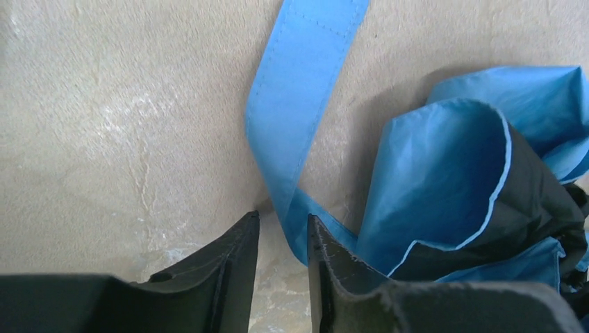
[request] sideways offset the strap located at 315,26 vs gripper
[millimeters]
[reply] right by 15 millimeters
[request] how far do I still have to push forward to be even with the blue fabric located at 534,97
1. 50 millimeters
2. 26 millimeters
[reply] 2
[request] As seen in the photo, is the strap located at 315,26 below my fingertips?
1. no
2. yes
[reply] 1
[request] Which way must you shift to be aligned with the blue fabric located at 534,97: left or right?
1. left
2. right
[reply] 2
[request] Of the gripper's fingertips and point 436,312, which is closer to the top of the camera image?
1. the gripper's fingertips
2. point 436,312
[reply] 1
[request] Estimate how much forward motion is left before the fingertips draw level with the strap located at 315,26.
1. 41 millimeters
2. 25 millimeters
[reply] 1
